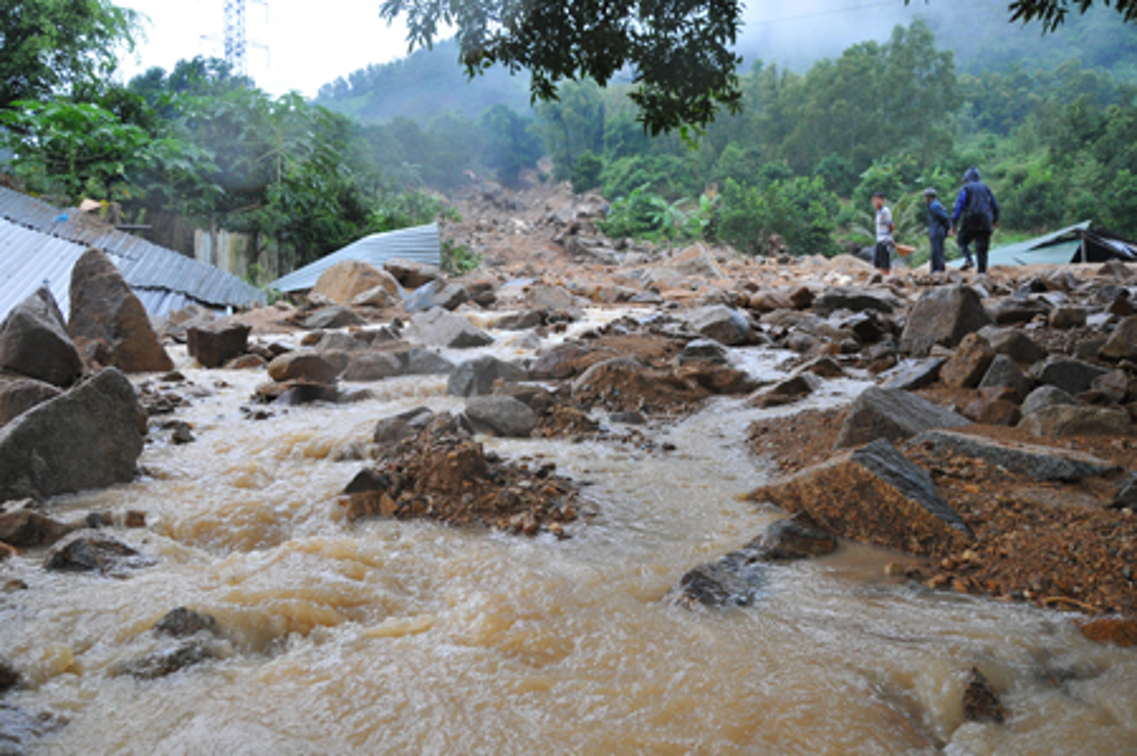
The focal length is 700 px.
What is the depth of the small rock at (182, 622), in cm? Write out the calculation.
Edges: (155, 626), (216, 620)
Actual size ≈ 19.0 cm
Apparent size = √((216 - 155)² + (626 - 620)²) = 61 px
Distance from the camera = focal length × actual size / apparent size = 700 × 19.0 / 61 = 218.0 cm
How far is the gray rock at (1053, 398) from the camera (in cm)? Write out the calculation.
Edges: (1021, 413), (1078, 400)
Actual size ≈ 33.9 cm
Apparent size = √((1078 - 1021)² + (413 - 400)²) = 58 px
Distance from the camera = focal length × actual size / apparent size = 700 × 33.9 / 58 = 409.1 cm
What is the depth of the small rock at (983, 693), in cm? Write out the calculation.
Edges: (975, 666), (975, 721)
Actual size ≈ 14.4 cm
Apparent size = 721 - 666 = 55 px
Distance from the camera = focal length × actual size / apparent size = 700 × 14.4 / 55 = 183.3 cm
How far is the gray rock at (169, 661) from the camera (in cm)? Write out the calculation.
Edges: (114, 675), (208, 643)
Actual size ≈ 28.8 cm
Apparent size = √((208 - 114)² + (675 - 643)²) = 99 px
Distance from the camera = focal length × actual size / apparent size = 700 × 28.8 / 99 = 203.6 cm
